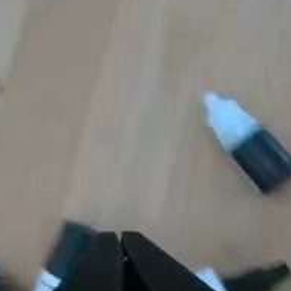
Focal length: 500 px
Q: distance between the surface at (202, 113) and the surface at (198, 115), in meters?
0.002 meters.
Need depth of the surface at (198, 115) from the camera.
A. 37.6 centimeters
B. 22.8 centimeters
B. 22.8 centimeters
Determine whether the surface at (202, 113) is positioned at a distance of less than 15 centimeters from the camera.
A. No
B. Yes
A. No
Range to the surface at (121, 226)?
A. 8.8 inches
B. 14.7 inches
A. 8.8 inches
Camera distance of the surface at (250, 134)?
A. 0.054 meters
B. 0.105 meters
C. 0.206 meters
C. 0.206 meters
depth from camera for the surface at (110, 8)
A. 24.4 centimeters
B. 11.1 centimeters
A. 24.4 centimeters
